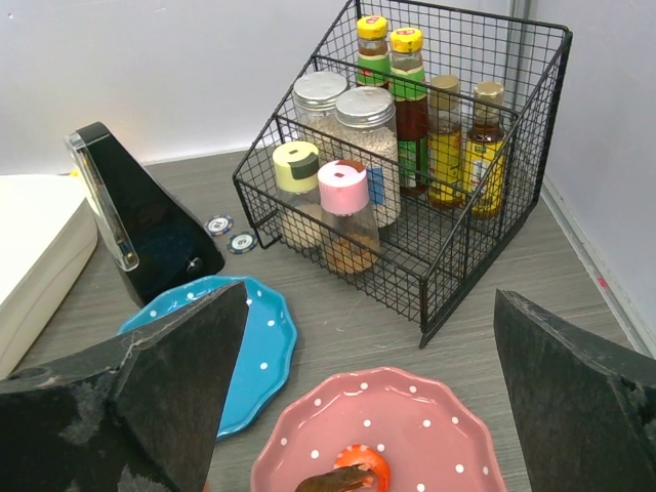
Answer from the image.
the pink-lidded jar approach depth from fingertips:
8.3 inches.
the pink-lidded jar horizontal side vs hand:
Left.
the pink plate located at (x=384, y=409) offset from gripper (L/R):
Right by 0.4 inches.
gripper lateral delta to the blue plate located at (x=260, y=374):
Left by 4.3 inches.
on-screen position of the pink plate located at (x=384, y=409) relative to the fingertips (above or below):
Below.
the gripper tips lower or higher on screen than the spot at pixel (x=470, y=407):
Higher.
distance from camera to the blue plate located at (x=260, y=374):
16.9 inches.
